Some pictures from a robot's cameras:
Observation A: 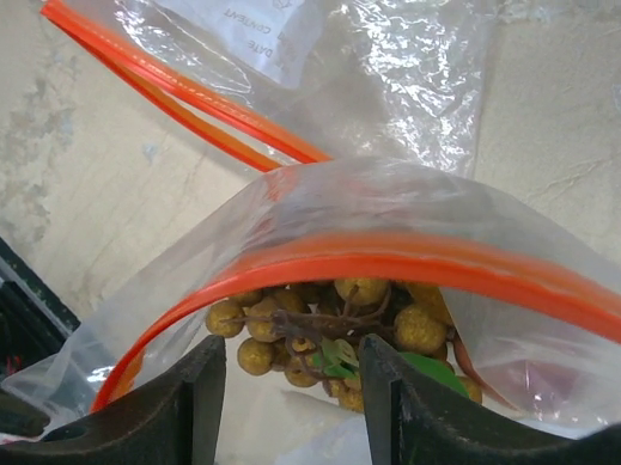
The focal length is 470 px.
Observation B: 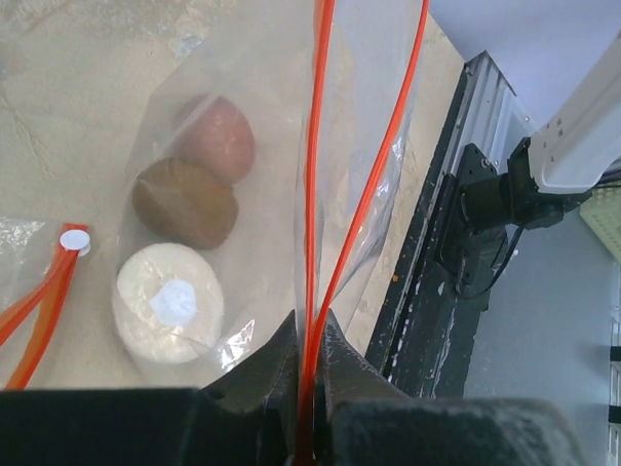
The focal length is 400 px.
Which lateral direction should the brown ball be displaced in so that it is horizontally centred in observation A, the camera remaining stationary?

left

